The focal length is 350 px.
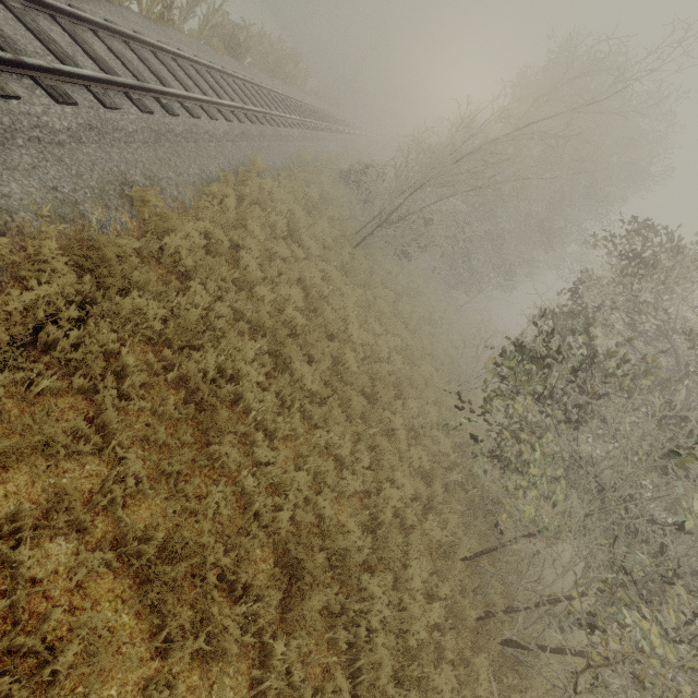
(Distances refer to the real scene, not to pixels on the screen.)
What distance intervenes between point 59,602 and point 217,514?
1.66 meters

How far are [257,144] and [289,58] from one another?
52.7 feet

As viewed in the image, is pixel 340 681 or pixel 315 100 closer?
pixel 340 681

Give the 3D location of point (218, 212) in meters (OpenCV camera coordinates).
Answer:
(-2.82, -2.96, 7.54)

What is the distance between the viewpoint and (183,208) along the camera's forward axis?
706cm

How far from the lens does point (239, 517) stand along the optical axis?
14.9ft

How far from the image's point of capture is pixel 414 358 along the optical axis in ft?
41.8

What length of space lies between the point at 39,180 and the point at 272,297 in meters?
3.86

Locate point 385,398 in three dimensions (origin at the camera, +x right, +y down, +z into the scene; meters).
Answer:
(0.90, 1.23, 8.64)

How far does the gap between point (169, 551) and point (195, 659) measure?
1.02 m

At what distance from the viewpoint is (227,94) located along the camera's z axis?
458 inches

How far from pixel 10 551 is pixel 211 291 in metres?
4.38

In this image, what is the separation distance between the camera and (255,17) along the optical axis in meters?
34.3

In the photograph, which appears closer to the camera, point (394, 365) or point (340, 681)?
point (340, 681)

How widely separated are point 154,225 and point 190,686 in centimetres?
619

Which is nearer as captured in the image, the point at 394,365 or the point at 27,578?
the point at 27,578

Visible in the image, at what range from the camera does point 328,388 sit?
275 inches

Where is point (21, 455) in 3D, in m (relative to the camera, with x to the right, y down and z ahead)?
(-3.12, 1.01, 3.32)

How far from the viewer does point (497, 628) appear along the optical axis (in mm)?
7445

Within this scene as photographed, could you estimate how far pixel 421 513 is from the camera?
7.64 meters

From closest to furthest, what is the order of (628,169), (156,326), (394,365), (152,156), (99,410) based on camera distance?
(99,410)
(156,326)
(152,156)
(394,365)
(628,169)

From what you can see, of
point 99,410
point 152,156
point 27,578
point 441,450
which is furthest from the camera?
point 441,450
